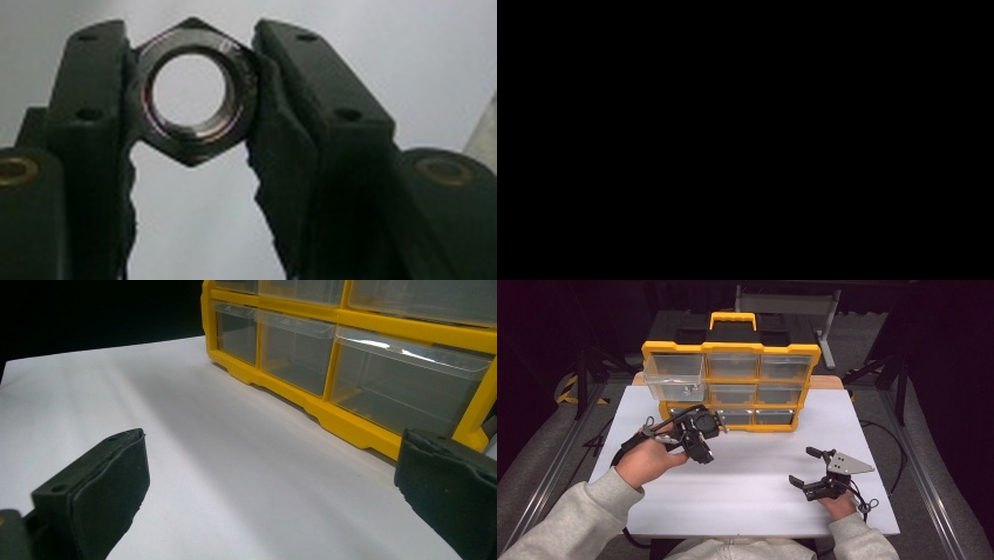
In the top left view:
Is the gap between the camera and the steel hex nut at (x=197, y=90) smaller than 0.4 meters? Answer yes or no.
Yes
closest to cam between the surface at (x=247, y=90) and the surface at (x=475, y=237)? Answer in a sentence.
Measured from the camera, the closer of the surface at (x=247, y=90) and the surface at (x=475, y=237) is the surface at (x=475, y=237).
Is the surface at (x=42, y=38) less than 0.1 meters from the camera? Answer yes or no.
No
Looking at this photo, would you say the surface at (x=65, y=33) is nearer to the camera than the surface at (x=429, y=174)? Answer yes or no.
No
